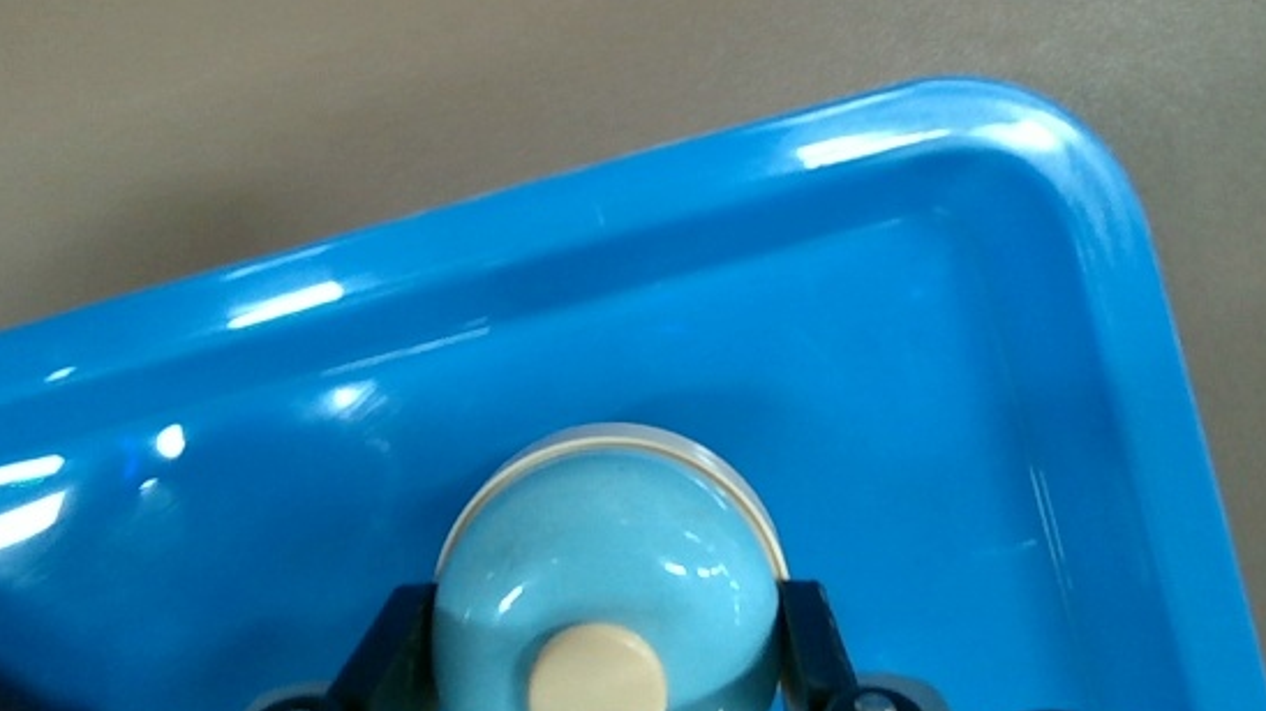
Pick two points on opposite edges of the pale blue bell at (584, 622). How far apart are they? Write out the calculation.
True size: about 5.1 cm
Opposite edges: (438, 613), (772, 634)
Apparent size = sqrt((772 - 438)^2 + (634 - 613)^2) = 335 px
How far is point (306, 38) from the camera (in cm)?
20.4
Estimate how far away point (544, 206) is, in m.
0.170
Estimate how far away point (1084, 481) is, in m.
0.180
